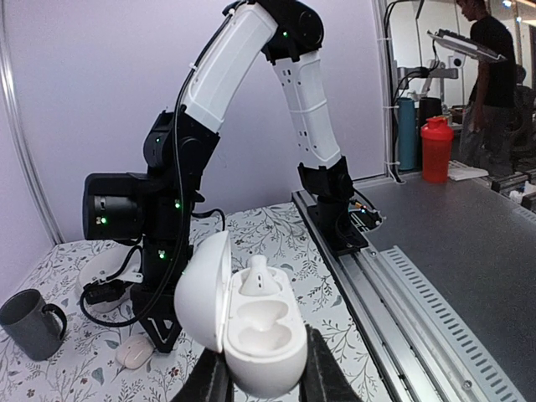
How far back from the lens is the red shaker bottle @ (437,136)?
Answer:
Approx. 24.8 inches
